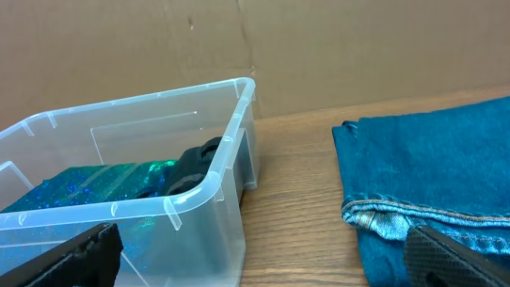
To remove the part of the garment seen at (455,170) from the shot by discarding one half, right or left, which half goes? right
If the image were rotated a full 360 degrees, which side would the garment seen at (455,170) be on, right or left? right
